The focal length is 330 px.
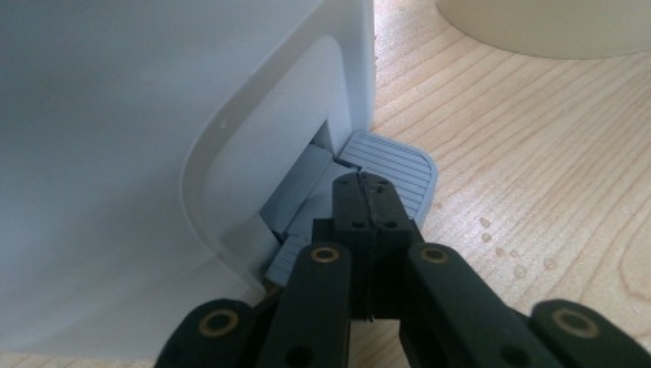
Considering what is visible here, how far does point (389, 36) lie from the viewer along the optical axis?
0.183m

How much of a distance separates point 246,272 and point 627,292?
4.43 inches

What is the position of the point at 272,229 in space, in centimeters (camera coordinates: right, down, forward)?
(-1.6, 1.4, 10.1)

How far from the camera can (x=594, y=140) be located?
0.128 m

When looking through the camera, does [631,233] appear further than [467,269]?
Yes

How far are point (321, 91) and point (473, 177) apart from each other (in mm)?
71

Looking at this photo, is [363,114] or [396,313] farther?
[363,114]

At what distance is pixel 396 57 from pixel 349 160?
7.8cm

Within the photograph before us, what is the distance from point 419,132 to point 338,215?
80mm

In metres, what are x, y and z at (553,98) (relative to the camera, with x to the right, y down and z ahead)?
(0.098, -0.037, 0.142)

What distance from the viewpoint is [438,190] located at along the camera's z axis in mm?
129

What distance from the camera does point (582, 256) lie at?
0.107 meters

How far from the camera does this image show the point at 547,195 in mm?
120

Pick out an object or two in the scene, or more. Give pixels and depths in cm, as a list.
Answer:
- grey ribbed pedal (398, 163): 12.5 cm

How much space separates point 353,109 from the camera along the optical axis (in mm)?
125

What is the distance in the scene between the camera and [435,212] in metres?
0.124

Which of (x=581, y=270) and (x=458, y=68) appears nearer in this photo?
(x=581, y=270)

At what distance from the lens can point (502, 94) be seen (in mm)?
148
